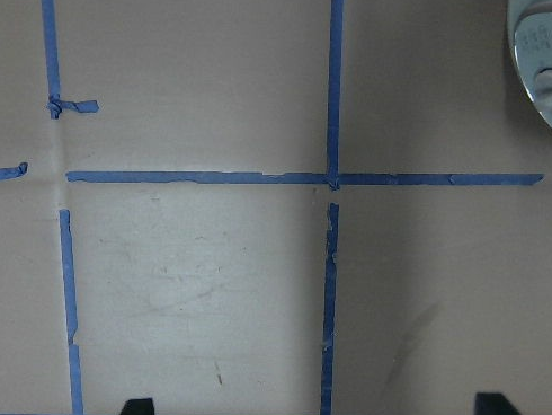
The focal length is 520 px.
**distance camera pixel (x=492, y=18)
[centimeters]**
43.5

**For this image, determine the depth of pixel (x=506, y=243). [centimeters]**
47.0

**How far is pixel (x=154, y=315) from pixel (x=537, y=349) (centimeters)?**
36.1

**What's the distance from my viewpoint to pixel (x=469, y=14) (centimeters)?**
43.4

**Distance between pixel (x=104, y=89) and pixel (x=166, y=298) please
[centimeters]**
19.2

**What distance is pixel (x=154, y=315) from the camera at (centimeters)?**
48.1

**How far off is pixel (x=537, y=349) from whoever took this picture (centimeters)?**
48.9

